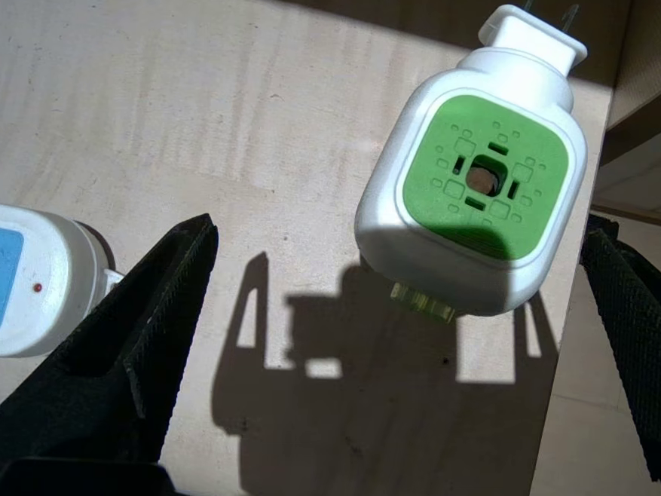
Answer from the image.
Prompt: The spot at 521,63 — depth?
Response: Approx. 4.8 inches

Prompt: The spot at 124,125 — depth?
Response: Approx. 7.8 inches

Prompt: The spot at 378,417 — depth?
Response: Approx. 7.3 inches

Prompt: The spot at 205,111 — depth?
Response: Approx. 7.7 inches

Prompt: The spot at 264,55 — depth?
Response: Approx. 7.8 inches

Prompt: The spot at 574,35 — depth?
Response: Approx. 8.0 inches

